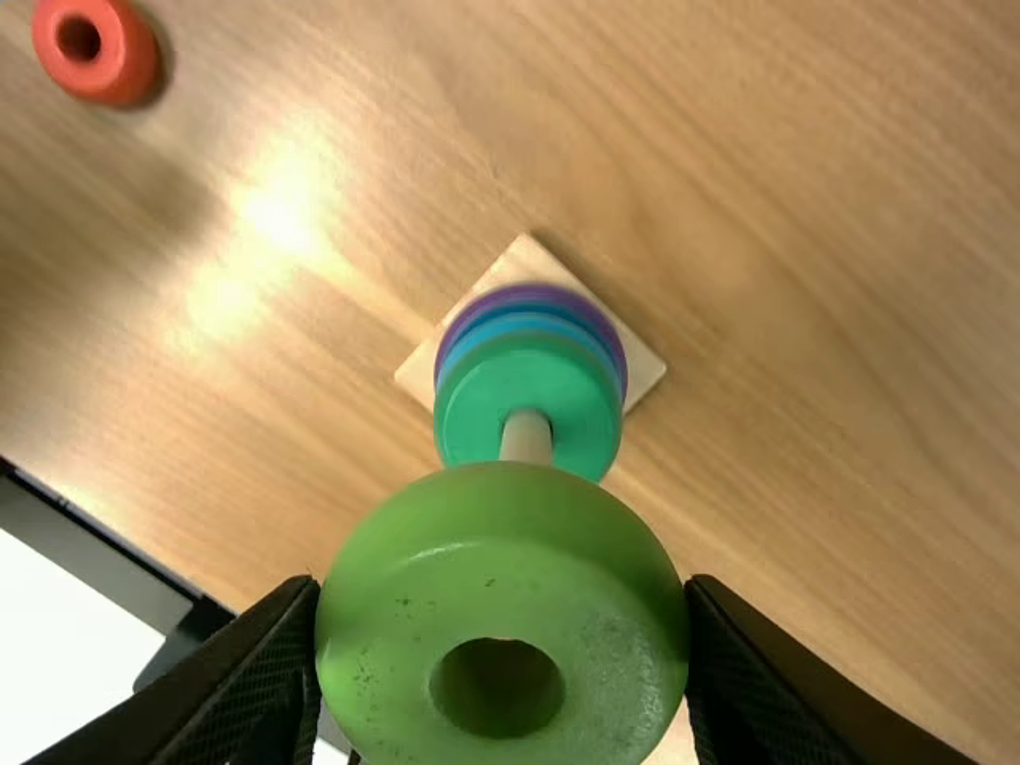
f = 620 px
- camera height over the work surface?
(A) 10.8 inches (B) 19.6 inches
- A
